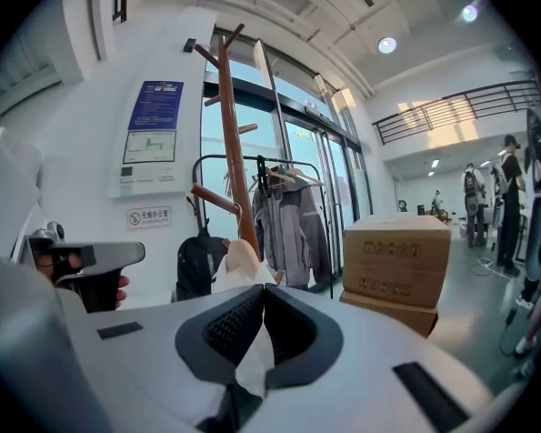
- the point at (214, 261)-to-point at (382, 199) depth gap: 218.7 centimeters
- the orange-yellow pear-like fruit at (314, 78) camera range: No orange-yellow pear-like fruit in this image
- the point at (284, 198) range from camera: 91.6 centimeters
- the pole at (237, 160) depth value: 24.7 centimeters
